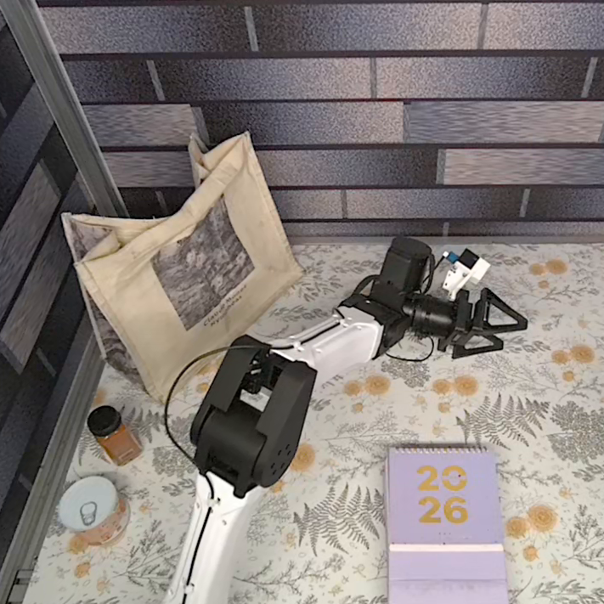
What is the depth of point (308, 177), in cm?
116.6
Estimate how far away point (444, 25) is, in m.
0.95
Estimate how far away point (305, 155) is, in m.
1.12
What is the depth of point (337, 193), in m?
1.19
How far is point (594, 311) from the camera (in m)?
1.13
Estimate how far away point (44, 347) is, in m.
0.98
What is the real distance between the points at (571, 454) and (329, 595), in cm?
41.3
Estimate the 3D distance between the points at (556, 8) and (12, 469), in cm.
106.6
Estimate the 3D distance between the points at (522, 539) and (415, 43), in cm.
76.2
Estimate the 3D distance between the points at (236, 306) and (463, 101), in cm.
52.8
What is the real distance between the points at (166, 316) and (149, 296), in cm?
5.1
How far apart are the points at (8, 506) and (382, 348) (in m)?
0.60
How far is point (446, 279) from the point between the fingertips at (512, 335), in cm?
12.8
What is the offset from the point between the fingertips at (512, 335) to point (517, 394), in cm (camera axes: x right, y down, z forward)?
3.0, 10.4, 11.2
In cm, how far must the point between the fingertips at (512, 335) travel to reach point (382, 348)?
21.0
